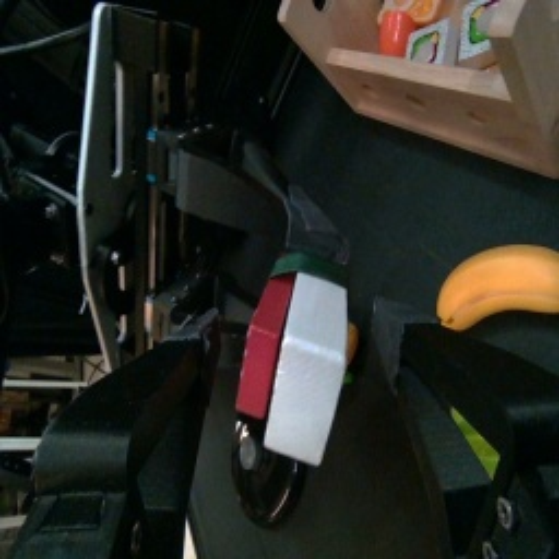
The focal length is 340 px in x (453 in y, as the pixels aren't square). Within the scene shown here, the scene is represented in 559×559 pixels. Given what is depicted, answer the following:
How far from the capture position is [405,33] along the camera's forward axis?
30.5 cm

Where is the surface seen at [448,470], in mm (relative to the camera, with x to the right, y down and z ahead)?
(51, 43, 103)

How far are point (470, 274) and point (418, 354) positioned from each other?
162mm

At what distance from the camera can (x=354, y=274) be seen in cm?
35.4

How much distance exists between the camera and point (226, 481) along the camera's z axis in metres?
0.447

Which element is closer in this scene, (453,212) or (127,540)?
(127,540)

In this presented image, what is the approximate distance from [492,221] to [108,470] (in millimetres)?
283

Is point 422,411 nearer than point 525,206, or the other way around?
point 422,411

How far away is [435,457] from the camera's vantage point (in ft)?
0.346

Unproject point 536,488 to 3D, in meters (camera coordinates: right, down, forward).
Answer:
(0.051, 0.031, 0.068)

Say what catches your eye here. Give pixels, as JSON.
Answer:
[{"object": "green wrapper", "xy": [308, 265]}, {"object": "sushi", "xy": [300, 367]}]

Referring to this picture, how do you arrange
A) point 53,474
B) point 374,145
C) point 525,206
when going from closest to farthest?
1. point 53,474
2. point 525,206
3. point 374,145

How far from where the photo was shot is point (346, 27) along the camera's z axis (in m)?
0.315

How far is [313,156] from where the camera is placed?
1.444 feet

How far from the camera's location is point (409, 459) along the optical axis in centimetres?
27.3

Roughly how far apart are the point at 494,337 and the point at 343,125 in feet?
0.810

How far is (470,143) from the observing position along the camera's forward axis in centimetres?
27.2

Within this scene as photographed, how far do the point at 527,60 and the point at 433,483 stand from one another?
16.2 centimetres
